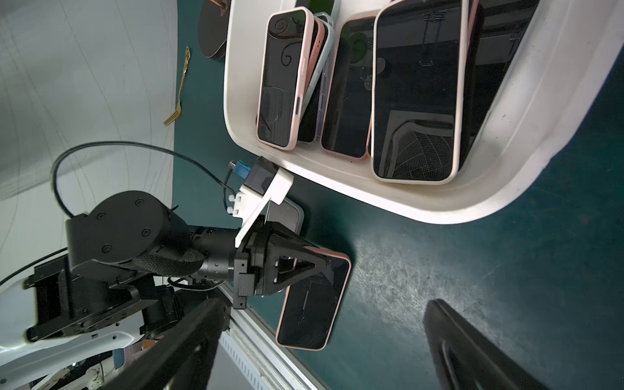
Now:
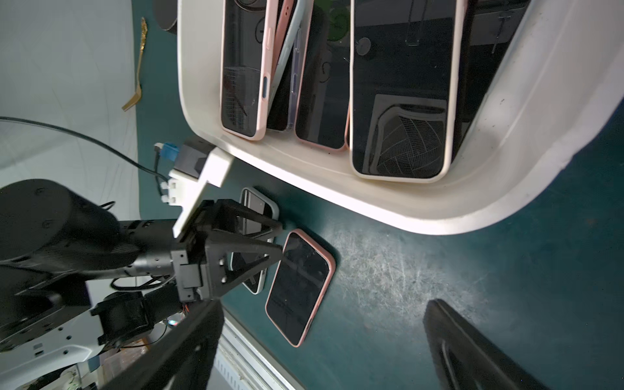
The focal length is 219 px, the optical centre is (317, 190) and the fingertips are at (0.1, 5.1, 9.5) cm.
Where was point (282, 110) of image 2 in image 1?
[310, 124]
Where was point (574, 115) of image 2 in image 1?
[550, 127]
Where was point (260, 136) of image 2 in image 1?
[292, 146]
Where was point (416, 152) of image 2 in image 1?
[429, 161]
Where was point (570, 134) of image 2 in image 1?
[548, 142]
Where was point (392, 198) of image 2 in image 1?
[407, 196]
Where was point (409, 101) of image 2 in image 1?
[421, 117]
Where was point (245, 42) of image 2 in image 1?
[271, 65]
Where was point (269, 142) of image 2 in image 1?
[299, 152]
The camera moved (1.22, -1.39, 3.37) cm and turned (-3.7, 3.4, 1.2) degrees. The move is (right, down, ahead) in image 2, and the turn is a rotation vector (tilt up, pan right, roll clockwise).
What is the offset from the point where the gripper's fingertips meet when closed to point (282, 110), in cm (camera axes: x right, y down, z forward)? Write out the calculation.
Match in image 1: (310, 124)
Lens distortion: small
Corrected for the turn = (310, 124) rotated by (3.7, -3.4, -1.2) degrees = (295, 108)
Disparity in x = 295 − 282 = 13 px
Pixels from centre = 295 − 317 = -22 px
Depth = (focal length × move right − pixels from centre × move ahead) ÷ disparity = (219 × 1.22 − (-22) × 3.37) ÷ 13 = (267.18 − (-74.14)) ÷ 13 = 341.32 ÷ 13 = 26.3 cm
Right of the camera ≈ -4.1 cm
Down from the camera ≈ -9.0 cm
From the fingertips = (right, down, depth) − fingertips = (-4.1, -9.0, 26.3) − (0.1, 5.1, 9.5) = (-4.2, -14.1, 16.8) cm
Between the fingers? no
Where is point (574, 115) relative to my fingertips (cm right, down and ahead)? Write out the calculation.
Match in image 1: (550, 127)
Lens distortion: small
Corrected for the turn = (550, 127) rotated by (3.7, -3.4, -1.2) degrees = (527, 111)
Disparity in x = 527 − 574 = -47 px
Pixels from centre = 527 − 317 = 210 px
Depth = (focal length × move right − pixels from centre × move ahead) ÷ disparity = (219 × 1.22 − 210 × 3.37) ÷ (-47) = (267.18 − 707.7) ÷ (-47) = -440.52 ÷ (-47) = 9.4 cm
Right of the camera ≈ 11.0 cm
Down from the camera ≈ -3.0 cm
From the fingertips = (right, down, depth) − fingertips = (11.0, -3.0, 9.4) − (0.1, 5.1, 9.5) = (10.9, -8.1, -0.1) cm
Between the fingers? no
